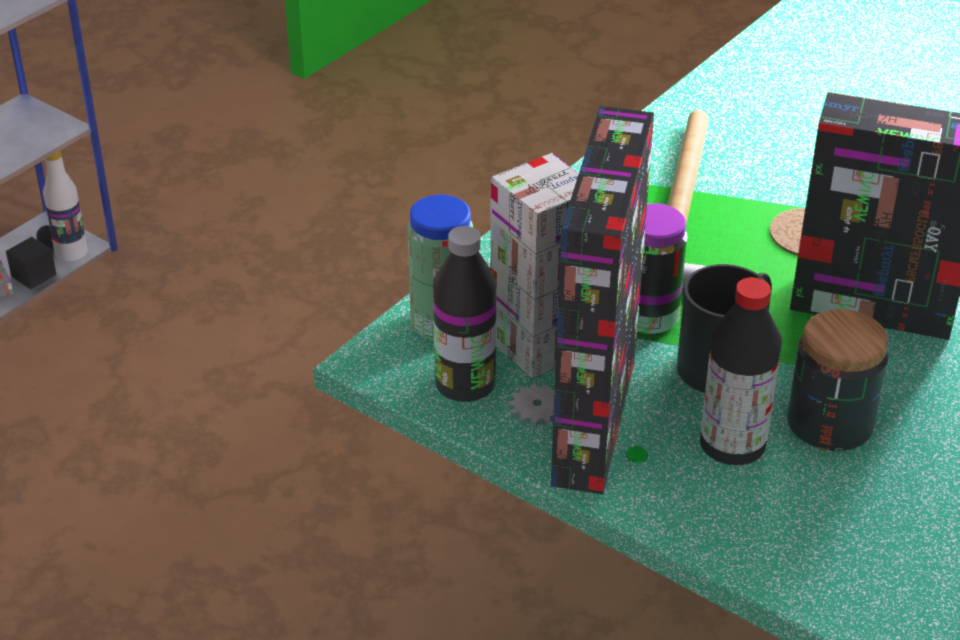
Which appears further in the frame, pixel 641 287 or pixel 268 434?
pixel 268 434

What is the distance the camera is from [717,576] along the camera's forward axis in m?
1.480

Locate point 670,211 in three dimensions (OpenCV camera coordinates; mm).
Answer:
(191, -109, 1684)

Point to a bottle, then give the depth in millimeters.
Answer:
[741,378], 1518 millimeters

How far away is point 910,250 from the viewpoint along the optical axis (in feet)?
5.494

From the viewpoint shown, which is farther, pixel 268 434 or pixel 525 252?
pixel 268 434

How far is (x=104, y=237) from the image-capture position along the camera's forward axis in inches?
126.22

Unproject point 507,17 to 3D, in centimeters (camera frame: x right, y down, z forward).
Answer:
(6.3, -69.4, 386.0)

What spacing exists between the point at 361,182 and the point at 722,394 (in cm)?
189.8

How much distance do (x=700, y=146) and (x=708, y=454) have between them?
499 mm

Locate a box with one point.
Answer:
(883, 215)

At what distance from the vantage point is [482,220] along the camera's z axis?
10.666 ft

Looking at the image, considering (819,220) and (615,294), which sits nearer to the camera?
(615,294)

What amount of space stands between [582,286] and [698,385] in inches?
11.86

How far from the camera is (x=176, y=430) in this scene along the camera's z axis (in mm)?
2793

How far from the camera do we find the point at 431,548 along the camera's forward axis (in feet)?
8.499

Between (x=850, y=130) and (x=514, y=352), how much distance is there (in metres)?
0.393

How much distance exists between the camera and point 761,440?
1.578 metres

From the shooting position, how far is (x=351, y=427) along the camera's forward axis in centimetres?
280.0
